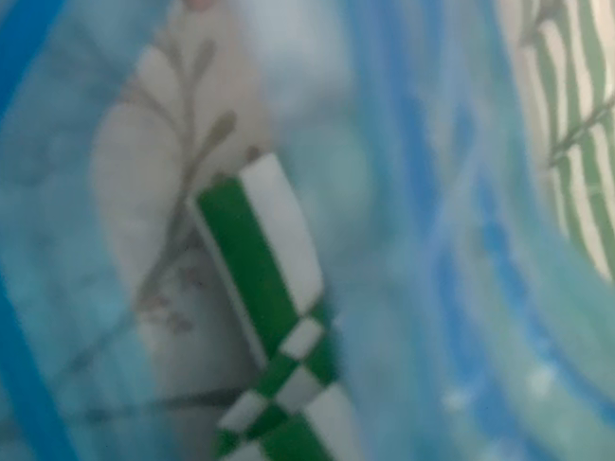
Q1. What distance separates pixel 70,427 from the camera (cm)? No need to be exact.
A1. Around 7 cm

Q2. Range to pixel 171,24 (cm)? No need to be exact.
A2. Around 8 cm

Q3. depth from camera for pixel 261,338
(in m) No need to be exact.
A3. Around 0.08 m

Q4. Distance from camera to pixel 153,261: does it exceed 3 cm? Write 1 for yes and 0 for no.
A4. 1

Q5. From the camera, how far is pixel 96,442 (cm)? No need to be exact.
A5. Around 7 cm

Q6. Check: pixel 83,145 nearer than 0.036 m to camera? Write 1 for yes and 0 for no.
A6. 0

